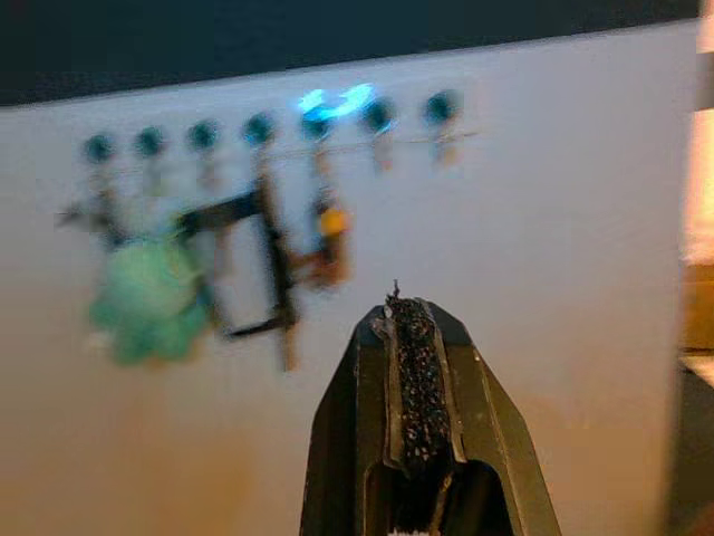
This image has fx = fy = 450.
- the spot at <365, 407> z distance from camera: 73 mm
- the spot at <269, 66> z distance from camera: 296 mm
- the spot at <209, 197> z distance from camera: 317 mm
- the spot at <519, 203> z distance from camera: 285 mm
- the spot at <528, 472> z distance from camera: 68 mm
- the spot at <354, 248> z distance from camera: 305 mm
